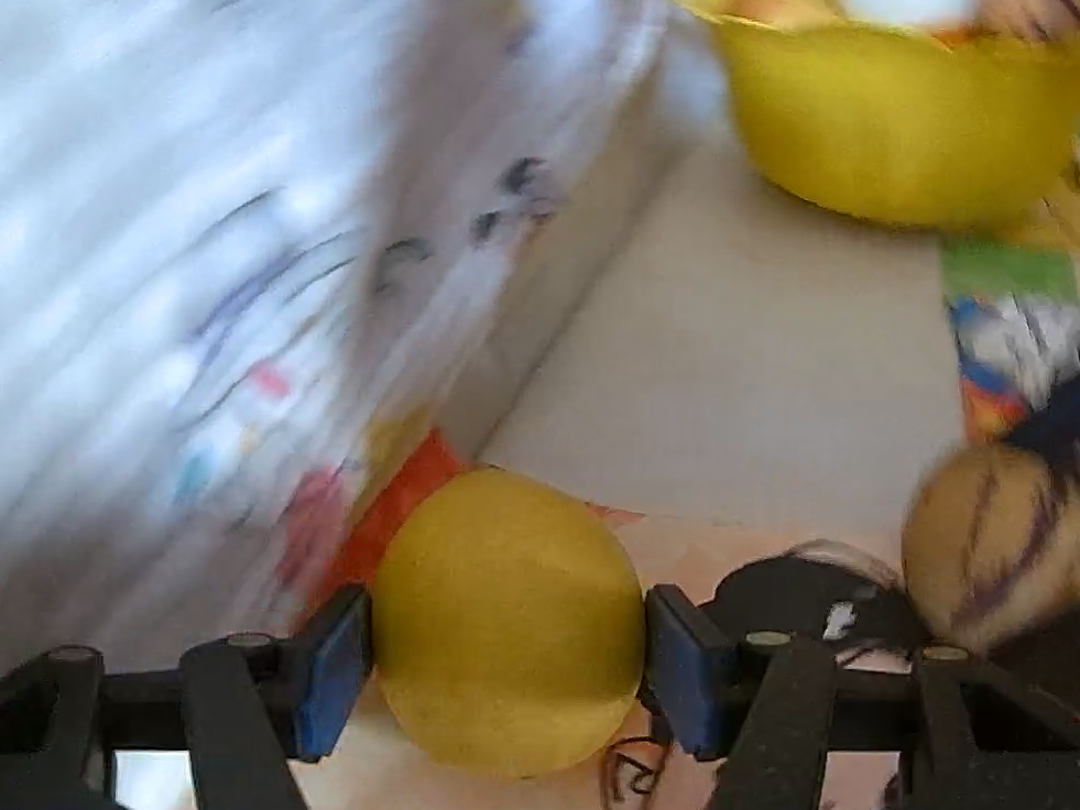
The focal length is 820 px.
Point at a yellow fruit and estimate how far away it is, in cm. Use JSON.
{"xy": [509, 614], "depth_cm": 13.8}
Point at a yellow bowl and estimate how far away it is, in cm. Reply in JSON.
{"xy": [870, 122], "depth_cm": 28.4}
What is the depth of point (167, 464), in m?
0.092
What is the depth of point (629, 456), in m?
0.244
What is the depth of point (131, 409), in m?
0.084
